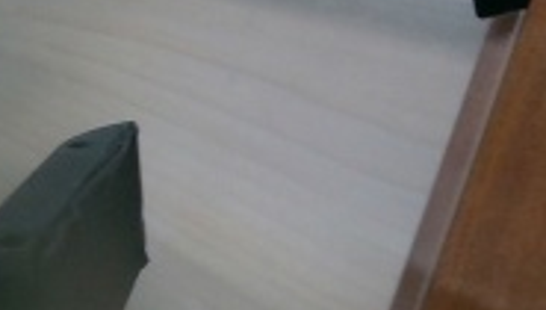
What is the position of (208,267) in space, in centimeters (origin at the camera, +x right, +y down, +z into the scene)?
(-1.8, 3.1, 18.1)

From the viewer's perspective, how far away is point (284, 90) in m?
0.202

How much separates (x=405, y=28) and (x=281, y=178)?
0.061 meters

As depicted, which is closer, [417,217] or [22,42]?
[417,217]

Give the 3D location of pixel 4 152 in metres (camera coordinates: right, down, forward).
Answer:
(-0.096, -0.001, 0.234)

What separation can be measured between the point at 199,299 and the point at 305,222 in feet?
0.117

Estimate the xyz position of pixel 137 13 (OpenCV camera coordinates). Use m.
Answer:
(-0.052, -0.054, 0.245)

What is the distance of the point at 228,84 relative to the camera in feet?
0.694

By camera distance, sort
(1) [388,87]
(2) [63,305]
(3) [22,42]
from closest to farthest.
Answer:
(2) [63,305], (1) [388,87], (3) [22,42]

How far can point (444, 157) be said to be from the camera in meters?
0.171

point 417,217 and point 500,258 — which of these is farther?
point 417,217

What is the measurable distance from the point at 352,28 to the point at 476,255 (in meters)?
0.140

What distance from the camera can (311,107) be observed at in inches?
7.67

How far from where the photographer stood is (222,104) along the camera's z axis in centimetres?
20.8

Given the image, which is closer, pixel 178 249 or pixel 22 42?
pixel 178 249

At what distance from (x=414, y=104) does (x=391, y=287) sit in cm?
5.4

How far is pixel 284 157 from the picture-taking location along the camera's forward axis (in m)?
0.190

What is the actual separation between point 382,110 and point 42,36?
14.8cm

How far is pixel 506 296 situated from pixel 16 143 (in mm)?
201

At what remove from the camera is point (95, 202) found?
80 mm

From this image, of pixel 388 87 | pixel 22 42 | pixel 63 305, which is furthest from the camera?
pixel 22 42

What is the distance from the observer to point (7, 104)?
9.68 inches

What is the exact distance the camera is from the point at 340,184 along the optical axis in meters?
0.179
